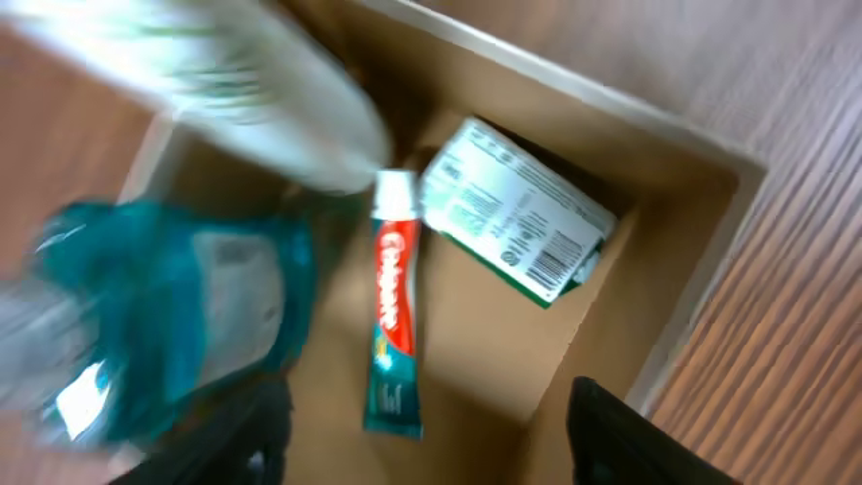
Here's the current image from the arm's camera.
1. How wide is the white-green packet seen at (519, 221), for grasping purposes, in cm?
around 5.5 centimetres
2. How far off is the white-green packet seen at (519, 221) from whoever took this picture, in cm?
around 20.9 centimetres
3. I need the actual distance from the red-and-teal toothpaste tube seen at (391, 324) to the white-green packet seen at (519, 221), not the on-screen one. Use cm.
around 8.0 centimetres
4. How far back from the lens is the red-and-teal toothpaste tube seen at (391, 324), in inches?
around 8.6 inches
